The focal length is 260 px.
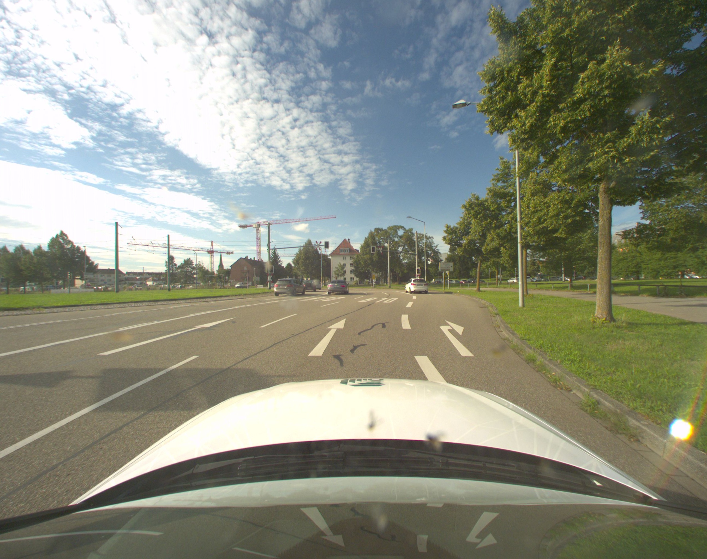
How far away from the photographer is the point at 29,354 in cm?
552

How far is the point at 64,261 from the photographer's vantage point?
60909mm

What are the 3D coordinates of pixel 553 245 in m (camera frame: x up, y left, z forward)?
(1.73, -10.67, 14.44)

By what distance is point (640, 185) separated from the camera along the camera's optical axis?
573 cm

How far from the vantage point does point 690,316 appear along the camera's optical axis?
8.26m

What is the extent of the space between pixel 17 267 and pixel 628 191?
112061 millimetres

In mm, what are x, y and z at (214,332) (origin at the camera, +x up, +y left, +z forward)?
(-1542, 4122, 7569)

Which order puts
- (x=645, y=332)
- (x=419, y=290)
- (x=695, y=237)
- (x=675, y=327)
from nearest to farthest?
(x=645, y=332) < (x=675, y=327) < (x=695, y=237) < (x=419, y=290)

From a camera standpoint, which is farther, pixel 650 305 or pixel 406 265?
pixel 406 265

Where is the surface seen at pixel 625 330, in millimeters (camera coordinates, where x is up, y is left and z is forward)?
(-1280, -6634, 6562)

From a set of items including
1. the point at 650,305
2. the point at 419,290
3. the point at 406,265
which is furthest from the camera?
the point at 406,265

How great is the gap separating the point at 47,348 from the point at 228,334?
3.74m

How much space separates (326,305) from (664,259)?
5683 centimetres

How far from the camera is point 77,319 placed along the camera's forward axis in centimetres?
1030

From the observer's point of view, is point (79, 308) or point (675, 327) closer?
point (675, 327)

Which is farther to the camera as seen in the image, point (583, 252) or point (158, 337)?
point (583, 252)

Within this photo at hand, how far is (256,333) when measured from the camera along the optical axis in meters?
7.35

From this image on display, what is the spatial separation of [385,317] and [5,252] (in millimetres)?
118841

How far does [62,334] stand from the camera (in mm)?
7655

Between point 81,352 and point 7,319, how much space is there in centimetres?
955

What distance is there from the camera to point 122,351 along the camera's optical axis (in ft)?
18.8

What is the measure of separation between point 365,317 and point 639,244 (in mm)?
17211

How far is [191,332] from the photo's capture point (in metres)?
7.76
